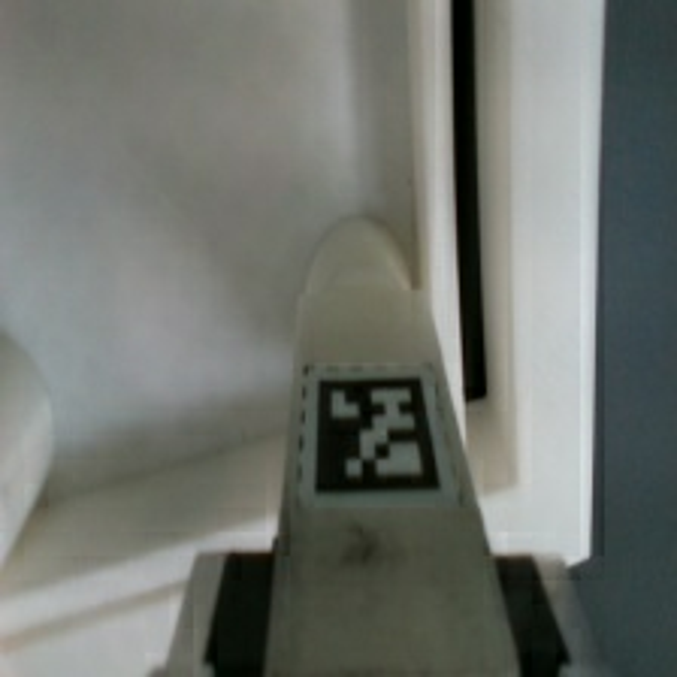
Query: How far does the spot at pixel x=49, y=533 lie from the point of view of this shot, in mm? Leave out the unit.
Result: 144
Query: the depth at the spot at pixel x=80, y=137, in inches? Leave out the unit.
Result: 5.1
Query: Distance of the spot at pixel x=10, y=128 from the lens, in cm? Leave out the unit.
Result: 12.9
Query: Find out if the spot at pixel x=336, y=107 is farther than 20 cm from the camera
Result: no
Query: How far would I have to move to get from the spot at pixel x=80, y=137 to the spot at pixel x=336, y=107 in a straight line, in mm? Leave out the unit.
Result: 70
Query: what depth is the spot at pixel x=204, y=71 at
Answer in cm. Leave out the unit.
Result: 12.7
